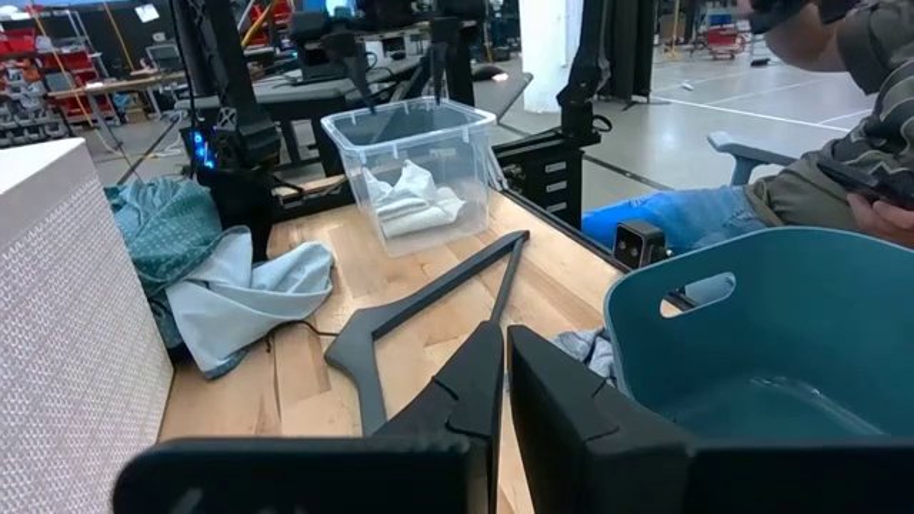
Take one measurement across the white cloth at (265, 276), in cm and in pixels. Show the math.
Real size ≈ 17.4 cm
Edges: (181, 334), (315, 242)
Apparent size = √((315 - 181)² + (334 - 242)²) = 163 px
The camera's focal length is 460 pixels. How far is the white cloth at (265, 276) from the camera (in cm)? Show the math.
Distance from the camera = focal length × real size / apparent size = 460 × 17.4 / 163 = 49.1 cm
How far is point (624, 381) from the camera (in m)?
0.262
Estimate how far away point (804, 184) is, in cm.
64.0
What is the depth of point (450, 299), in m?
0.507
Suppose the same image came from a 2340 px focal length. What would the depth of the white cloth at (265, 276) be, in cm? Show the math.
Distance from the camera = focal length × real size / apparent size = 2340 × 17.4 / 163 = 249.8 cm
